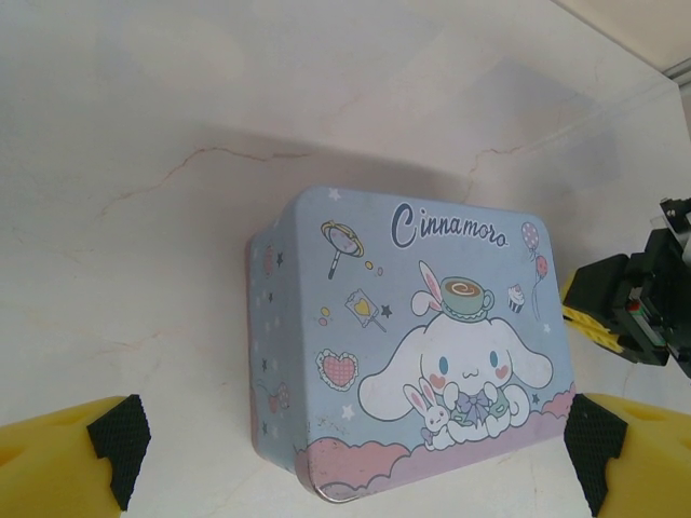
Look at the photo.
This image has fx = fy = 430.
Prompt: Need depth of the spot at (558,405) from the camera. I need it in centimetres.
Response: Around 23.7cm.

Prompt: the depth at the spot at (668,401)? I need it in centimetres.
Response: Somewhere near 44.1cm.

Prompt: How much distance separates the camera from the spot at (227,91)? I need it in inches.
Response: The spot at (227,91) sits about 10.1in away.

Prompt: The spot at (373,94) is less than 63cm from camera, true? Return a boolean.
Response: True

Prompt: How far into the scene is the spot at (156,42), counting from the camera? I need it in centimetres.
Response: That's 24.0cm.

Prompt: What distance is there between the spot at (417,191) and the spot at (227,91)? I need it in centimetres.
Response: I get 15.0cm.

